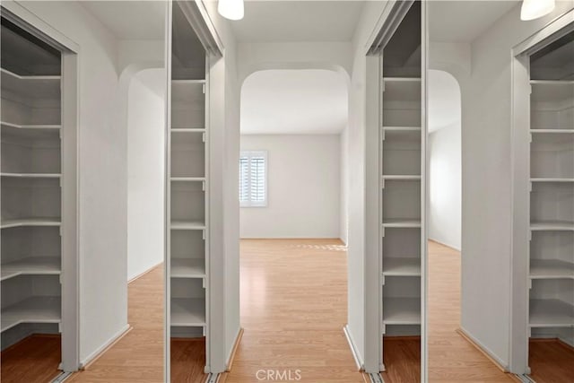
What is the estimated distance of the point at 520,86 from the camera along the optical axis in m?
0.62

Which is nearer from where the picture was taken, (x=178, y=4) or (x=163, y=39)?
(x=163, y=39)

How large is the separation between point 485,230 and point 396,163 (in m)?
1.31

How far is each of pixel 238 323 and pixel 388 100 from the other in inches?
83.9

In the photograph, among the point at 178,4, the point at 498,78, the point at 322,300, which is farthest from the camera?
the point at 322,300

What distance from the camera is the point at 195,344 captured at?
204 cm

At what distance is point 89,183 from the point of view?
0.64m

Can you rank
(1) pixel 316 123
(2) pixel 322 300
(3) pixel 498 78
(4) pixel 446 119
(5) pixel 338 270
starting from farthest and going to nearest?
(1) pixel 316 123, (5) pixel 338 270, (2) pixel 322 300, (4) pixel 446 119, (3) pixel 498 78

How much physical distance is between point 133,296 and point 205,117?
136 centimetres

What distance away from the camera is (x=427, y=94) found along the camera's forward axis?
1241mm

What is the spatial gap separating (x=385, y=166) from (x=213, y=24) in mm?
1359

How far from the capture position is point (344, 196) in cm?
850

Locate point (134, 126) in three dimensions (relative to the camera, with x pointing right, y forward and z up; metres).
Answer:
(-0.42, 0.92, 0.18)

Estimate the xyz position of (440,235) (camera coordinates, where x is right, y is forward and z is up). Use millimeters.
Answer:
(527, 1157, -151)

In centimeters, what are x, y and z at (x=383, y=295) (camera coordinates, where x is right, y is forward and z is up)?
(62, 217, -67)

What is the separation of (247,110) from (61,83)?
6315 mm

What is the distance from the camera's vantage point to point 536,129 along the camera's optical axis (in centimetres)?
56

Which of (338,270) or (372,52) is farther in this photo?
(338,270)

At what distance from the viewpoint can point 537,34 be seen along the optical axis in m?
0.56

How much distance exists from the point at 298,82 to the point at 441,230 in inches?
163

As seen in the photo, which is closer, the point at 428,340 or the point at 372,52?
the point at 428,340

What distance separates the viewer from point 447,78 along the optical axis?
1033mm

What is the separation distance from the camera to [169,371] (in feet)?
4.60
